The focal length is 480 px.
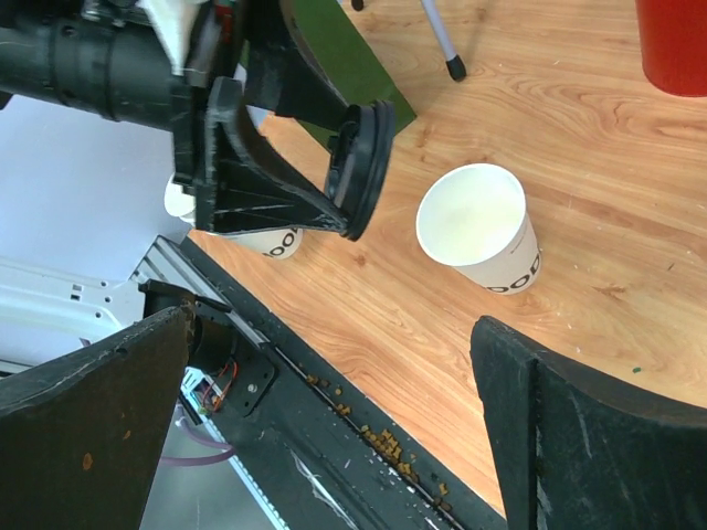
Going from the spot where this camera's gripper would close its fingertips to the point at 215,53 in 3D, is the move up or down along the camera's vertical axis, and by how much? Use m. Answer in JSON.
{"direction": "up", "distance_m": 0.111}

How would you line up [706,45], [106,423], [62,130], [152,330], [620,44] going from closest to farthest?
[106,423]
[152,330]
[706,45]
[620,44]
[62,130]

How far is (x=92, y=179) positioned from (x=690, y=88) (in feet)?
2.501

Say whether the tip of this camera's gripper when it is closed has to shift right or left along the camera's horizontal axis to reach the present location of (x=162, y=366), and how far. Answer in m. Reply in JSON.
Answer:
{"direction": "left", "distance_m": 0.044}

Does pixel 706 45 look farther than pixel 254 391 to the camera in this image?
No

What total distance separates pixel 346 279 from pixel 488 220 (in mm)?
200

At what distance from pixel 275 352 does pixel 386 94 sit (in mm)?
335

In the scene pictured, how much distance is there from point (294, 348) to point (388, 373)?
0.476 feet

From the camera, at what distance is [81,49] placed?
21.2 cm

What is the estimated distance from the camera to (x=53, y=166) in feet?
2.226

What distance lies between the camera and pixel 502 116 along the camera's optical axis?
524mm

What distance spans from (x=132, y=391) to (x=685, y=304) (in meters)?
0.399

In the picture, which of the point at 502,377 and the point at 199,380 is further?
the point at 199,380

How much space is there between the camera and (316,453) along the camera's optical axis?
1.610 feet

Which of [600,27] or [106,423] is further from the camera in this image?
[600,27]

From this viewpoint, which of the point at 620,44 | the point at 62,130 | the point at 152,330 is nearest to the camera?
the point at 152,330

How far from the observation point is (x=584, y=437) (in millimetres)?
77

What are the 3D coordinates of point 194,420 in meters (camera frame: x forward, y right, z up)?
(0.607, -0.205, -0.200)

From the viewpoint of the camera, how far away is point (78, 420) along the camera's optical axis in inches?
3.49

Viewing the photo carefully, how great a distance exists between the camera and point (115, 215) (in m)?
0.765

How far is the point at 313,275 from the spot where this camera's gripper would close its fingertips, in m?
0.443

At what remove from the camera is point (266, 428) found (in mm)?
535

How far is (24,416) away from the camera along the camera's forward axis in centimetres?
7.4

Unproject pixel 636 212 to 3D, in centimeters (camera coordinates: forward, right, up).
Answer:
(41.0, 24.4, 4.5)

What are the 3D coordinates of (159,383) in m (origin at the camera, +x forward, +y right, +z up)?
(0.125, -0.052, -0.032)

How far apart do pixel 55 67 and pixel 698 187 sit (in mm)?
458

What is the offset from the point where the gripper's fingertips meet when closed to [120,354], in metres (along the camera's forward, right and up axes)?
(-0.044, -0.044, -0.003)
